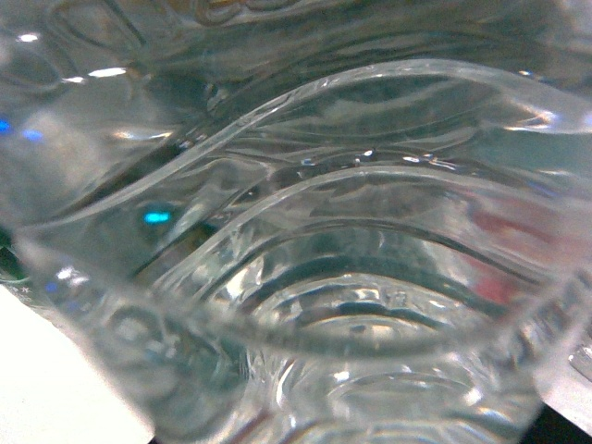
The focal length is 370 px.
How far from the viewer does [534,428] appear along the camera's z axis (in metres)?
0.066

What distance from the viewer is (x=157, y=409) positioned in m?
0.195

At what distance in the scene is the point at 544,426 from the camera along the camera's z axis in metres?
0.065

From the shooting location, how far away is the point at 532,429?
66 mm

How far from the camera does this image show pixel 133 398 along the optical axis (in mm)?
217
